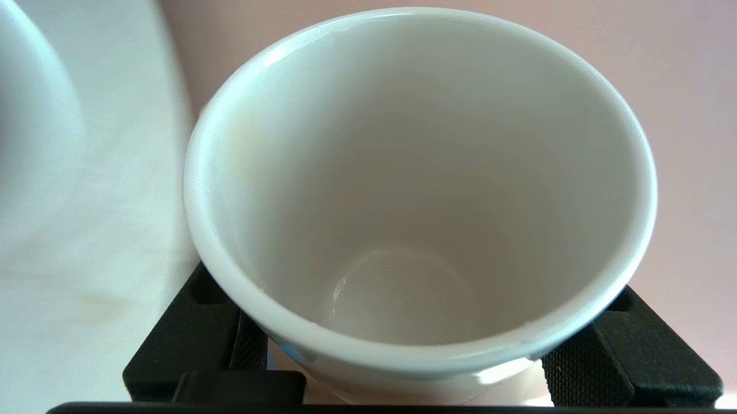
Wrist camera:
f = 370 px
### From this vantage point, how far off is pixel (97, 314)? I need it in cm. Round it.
I'd estimate 23 cm.

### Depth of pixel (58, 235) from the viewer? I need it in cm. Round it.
21 cm.

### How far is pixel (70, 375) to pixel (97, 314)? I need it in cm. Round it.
Estimated: 4 cm.

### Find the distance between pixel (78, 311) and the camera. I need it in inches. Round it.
Roughly 9 in from the viewpoint.

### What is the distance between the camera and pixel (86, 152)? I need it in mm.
Pixel (86, 152) sits about 219 mm away.

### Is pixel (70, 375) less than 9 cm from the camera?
nope

